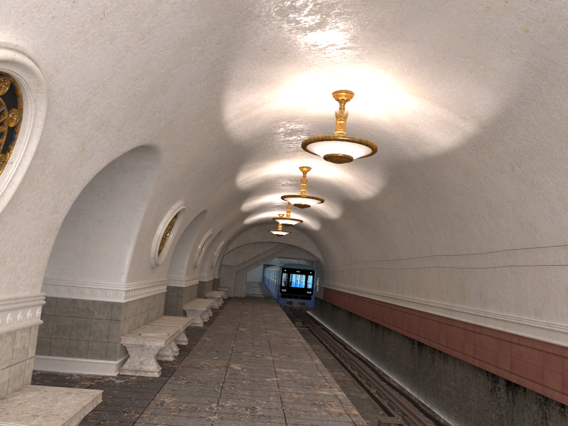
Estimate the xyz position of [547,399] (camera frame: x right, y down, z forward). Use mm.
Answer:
(3424, 2416, 6385)

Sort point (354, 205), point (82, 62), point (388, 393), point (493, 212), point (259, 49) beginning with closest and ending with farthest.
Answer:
point (82, 62) → point (259, 49) → point (493, 212) → point (388, 393) → point (354, 205)

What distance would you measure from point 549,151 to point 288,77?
3032 mm

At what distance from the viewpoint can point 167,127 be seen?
5352 millimetres

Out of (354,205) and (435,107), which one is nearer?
(435,107)

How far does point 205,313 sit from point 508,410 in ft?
29.9

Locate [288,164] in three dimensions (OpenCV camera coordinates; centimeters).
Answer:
(11, -109, 1101)

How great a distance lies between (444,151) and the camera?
7194 millimetres

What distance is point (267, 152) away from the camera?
31.2 ft

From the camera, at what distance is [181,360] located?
8026 mm

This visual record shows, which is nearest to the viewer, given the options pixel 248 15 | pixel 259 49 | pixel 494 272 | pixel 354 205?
pixel 248 15

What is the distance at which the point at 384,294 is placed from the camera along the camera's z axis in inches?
556

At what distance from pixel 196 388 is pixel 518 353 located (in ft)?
14.8

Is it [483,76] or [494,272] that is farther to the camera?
[494,272]

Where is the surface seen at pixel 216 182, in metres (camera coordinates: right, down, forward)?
(-1.35, -0.60, 9.78)

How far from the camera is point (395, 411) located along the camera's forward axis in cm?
989

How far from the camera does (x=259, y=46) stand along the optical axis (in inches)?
190

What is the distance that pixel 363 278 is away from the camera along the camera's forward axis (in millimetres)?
17008

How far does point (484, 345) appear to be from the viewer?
315 inches

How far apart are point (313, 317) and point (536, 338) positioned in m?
23.7

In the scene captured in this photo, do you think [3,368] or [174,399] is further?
[174,399]

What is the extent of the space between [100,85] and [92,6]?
2.60 feet

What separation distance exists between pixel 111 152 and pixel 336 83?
3033 mm
